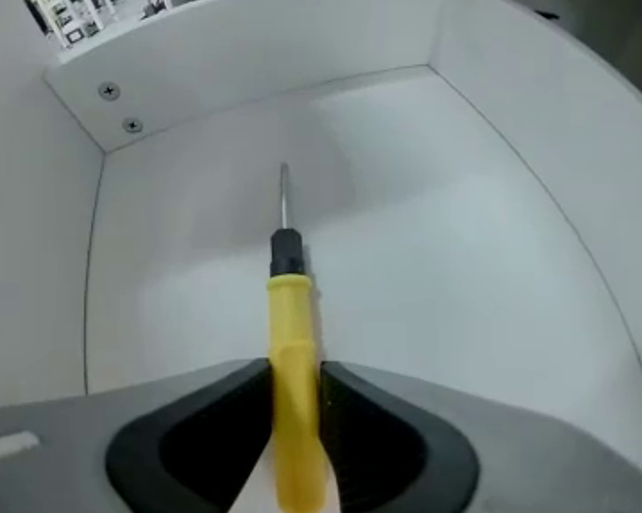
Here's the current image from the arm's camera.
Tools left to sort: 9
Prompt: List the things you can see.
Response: A yellow and black screwdriver, black gripper fingers, white panels and two screws.

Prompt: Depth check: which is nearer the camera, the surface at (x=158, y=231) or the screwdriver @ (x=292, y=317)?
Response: screwdriver @ (x=292, y=317)

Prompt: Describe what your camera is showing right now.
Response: A gripper with black fingers is holding a yellow-handled screwdriver inside a white box or drawer.

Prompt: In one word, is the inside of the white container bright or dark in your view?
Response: Bright

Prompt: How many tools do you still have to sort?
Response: 9 tools

